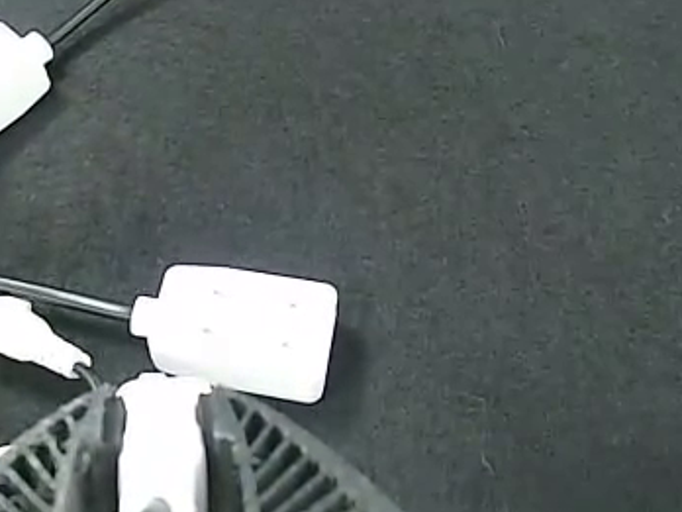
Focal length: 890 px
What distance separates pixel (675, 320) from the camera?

It's 25.4 cm away.

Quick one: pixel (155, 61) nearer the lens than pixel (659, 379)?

Nope.

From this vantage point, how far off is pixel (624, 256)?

Depth: 26.4 cm.

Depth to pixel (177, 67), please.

Close to 30.2 cm.

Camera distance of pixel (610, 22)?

Close to 30.6 cm.

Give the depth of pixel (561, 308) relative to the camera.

25.6 cm.

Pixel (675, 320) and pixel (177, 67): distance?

My estimate is 17.3 cm.

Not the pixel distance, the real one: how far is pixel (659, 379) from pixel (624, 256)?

Approximately 3.7 cm.

